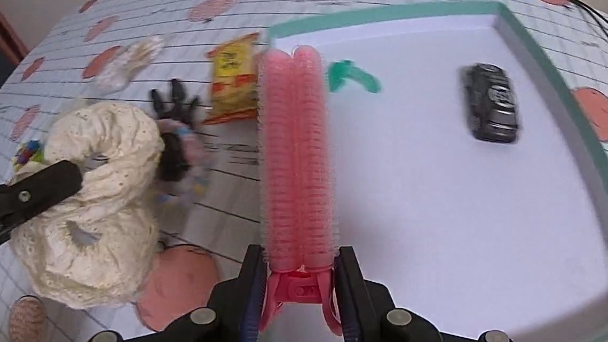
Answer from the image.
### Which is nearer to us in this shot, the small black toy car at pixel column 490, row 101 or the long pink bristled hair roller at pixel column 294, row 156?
The long pink bristled hair roller is closest.

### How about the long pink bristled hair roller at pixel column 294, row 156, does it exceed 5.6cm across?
no

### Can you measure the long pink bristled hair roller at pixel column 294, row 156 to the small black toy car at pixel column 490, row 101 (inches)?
About 6.1in, straight-line.

